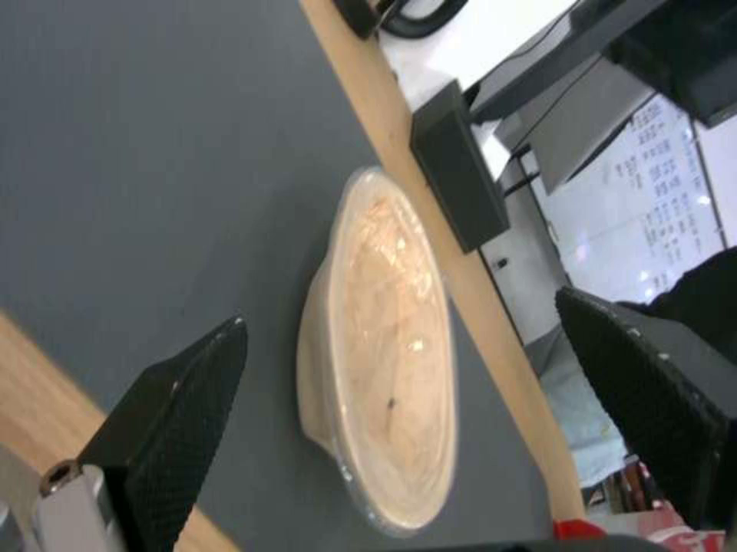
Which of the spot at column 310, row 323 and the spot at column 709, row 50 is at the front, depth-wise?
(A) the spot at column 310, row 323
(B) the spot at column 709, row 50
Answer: (A) the spot at column 310, row 323
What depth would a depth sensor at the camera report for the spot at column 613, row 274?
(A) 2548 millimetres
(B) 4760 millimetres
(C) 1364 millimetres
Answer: (A) 2548 millimetres
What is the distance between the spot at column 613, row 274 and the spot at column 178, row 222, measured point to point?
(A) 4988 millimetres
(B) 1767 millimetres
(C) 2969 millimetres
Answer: (C) 2969 millimetres
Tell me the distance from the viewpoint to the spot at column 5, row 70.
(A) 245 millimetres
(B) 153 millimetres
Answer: (B) 153 millimetres
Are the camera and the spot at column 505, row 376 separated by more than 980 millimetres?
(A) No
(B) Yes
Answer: (A) No
